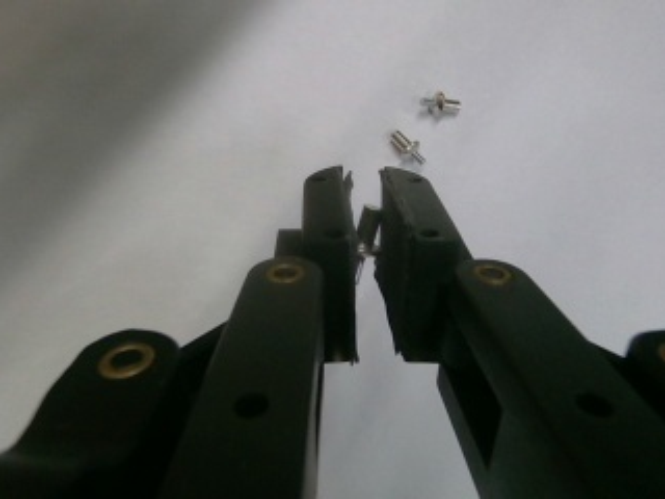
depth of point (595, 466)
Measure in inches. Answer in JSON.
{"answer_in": 1.8}
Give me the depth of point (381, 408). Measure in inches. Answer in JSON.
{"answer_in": 6.2}
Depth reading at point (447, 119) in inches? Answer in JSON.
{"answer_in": 7.1}
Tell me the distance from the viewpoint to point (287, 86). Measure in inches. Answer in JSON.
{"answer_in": 6.8}
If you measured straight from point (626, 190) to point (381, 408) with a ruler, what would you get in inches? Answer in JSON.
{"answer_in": 5.3}
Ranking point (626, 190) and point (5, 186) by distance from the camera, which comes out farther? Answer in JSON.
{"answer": "point (626, 190)"}
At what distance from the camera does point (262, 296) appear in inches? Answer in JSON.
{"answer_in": 3.0}
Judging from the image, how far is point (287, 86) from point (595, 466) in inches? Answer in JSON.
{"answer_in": 6.3}
